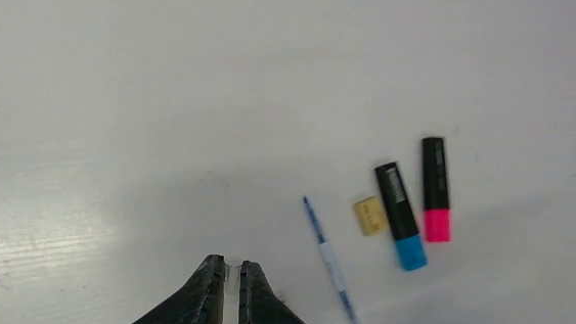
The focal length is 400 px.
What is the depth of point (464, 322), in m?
0.420
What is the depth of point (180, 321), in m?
0.087
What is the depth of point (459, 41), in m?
0.420
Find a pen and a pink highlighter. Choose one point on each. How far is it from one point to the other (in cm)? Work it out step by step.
Pen: pixel (324, 247), depth ≈ 37.2 cm
Pink highlighter: pixel (434, 157), depth ≈ 39.5 cm
Difference in the image plane ≈ 14.3 cm
Depth difference = 39.5 − 37.2 = 2.3 cm
Distance = √(difference in the image plane² + depth difference²) = √(14.3² + 2.3²) = 14.5 cm
